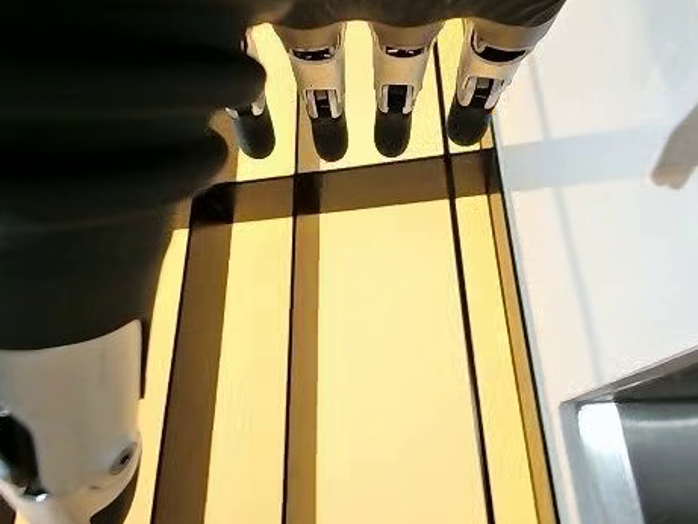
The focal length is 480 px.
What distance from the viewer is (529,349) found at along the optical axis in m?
0.504

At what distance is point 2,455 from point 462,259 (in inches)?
22.38

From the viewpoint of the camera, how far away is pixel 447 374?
21.95 inches

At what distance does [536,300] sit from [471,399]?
0.471 ft

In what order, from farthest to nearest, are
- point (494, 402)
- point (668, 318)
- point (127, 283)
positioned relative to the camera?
point (494, 402)
point (668, 318)
point (127, 283)

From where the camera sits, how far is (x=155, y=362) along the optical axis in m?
0.646

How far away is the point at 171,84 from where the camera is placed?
5.2 centimetres

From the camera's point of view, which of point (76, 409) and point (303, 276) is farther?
point (303, 276)

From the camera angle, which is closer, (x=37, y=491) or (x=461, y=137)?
(x=37, y=491)

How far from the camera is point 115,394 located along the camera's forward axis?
0.232ft

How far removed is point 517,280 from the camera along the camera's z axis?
555mm

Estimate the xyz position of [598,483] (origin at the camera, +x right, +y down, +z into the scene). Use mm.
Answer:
(187, 167, 363)

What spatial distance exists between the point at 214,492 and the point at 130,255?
23.55 inches

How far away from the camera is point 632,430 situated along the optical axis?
0.349 m

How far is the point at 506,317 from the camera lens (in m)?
0.556

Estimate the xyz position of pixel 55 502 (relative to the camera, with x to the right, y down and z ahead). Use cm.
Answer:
(-4.6, 3.8, 7.2)

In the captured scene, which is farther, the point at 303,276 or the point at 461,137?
the point at 303,276

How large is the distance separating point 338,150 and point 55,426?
122mm

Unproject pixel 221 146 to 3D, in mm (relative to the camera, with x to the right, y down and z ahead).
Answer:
(-18, -16, 68)

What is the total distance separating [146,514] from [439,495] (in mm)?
364

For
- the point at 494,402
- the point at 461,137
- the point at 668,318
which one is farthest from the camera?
the point at 494,402

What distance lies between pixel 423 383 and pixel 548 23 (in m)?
0.506

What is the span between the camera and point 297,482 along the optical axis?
1.802 feet
